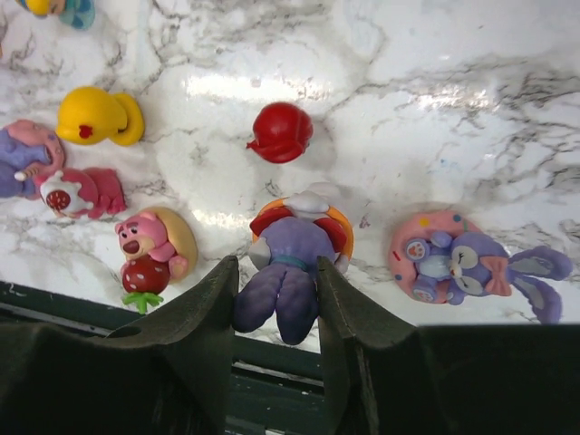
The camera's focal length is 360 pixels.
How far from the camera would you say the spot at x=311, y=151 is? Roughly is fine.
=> 24 cm, roughly.
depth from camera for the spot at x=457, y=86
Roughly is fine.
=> 22 cm or so.
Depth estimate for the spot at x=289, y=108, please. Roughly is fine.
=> The depth is 20 cm.
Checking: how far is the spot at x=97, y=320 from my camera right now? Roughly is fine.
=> Depth: 32 cm.
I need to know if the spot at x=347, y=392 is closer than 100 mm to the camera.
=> Yes.
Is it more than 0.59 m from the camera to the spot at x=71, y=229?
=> No.
